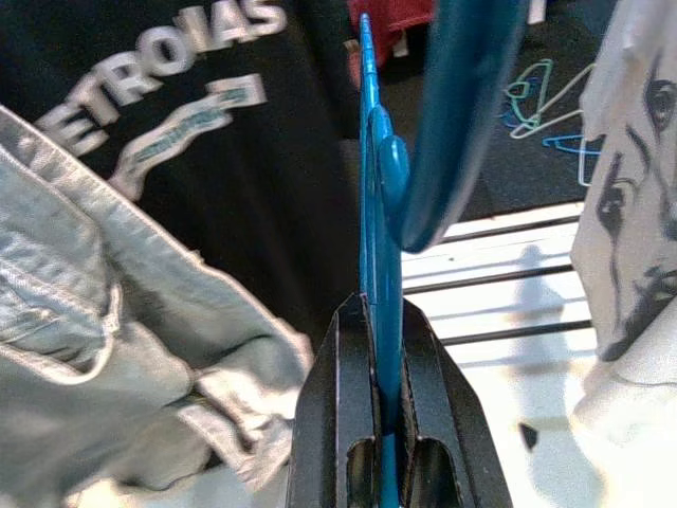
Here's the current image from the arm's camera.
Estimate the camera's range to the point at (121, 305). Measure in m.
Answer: 0.316m
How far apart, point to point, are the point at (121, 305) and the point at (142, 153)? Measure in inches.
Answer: 4.7in
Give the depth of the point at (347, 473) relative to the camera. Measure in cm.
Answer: 6.1cm
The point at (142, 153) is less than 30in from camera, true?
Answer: yes
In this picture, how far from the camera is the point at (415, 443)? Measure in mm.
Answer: 65mm
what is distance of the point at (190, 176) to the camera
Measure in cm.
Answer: 37.2cm
